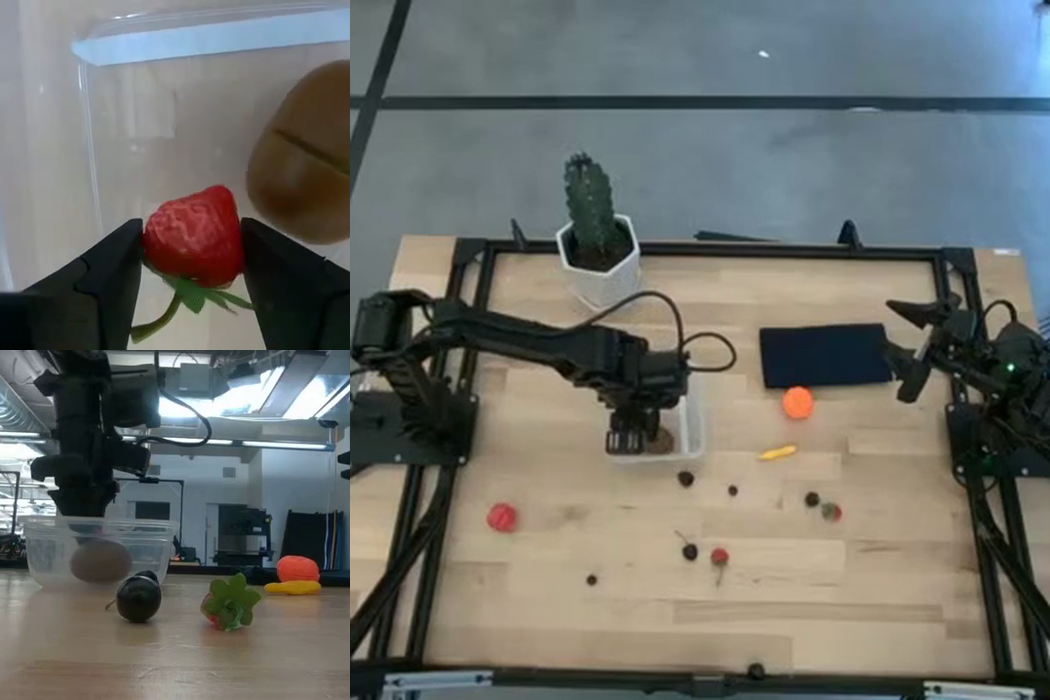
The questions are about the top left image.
[request] my fingertips and the red strawberry at 193,236, less than 0.04m apart? Reply YES or NO.
[reply] YES
